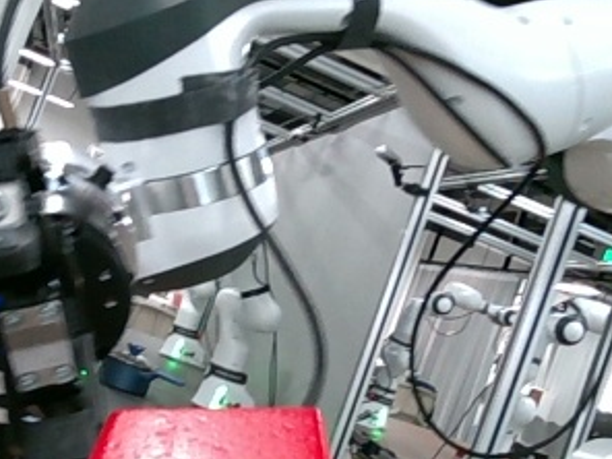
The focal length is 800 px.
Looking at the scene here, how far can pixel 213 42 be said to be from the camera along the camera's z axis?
1.349ft

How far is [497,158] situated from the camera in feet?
1.735

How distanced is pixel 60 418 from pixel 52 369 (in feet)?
0.077

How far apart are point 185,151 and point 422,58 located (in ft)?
0.552

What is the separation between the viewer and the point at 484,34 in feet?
1.616

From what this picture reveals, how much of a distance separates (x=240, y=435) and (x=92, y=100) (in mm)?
287

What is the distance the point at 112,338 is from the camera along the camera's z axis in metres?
0.345

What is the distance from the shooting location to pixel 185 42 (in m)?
0.405

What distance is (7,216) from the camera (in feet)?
1.031

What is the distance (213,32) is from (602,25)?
10.27 inches

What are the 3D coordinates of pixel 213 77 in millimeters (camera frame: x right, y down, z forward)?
(-47, -77, 410)

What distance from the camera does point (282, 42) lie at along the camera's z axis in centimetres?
44.8

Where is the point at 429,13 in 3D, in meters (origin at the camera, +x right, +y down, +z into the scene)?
(0.071, -0.126, 0.479)

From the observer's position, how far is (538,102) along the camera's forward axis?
506 millimetres

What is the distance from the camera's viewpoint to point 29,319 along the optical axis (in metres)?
0.316

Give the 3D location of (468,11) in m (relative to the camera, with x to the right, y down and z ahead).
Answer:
(0.096, -0.130, 0.491)
